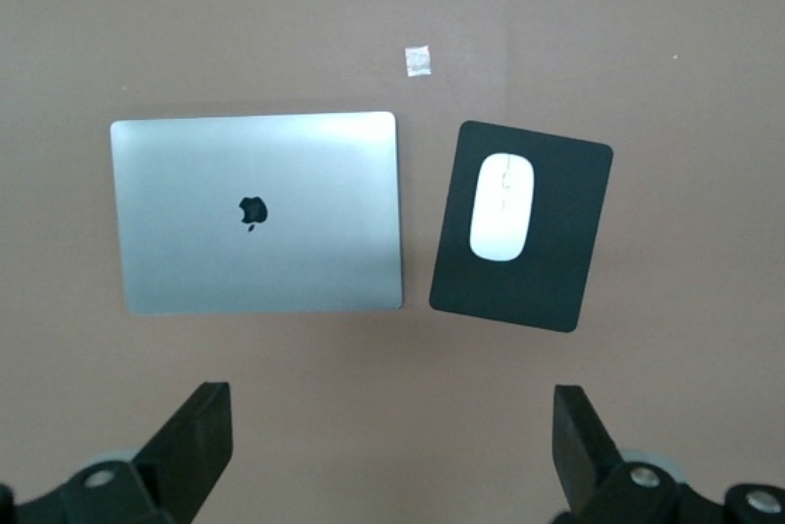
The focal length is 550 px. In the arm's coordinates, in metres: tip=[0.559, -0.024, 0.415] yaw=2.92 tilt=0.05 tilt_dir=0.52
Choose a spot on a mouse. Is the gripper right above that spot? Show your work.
Mouse: at (503, 198)
Going straight down, the gripper lands at: (434, 200)
Offset right in the picture: about 0.073 m
Offset up in the picture: about 0.000 m
Picture right, in the arm's axes = (cos(yaw), sin(yaw)) = (cos(2.92), sin(2.92)) = (-0.976, 0.220)
Picture up, in the arm's axes = (-sin(yaw), cos(yaw)) = (-0.220, -0.976)
Move = offset right * picture right + offset up * picture up = 0.073 * (-0.976, 0.220) + 0.000 * (-0.220, -0.976) = (-0.071, 0.016) m
Goal = tip + move = (0.559, -0.024) + (-0.071, 0.016) = (0.488, -0.008) m
Distance to move = sqrt((-0.071)^2 + 0.016^2) = 0.073 m
Lined up (within 0.02 m)? 0.073 >= 0.02, so no
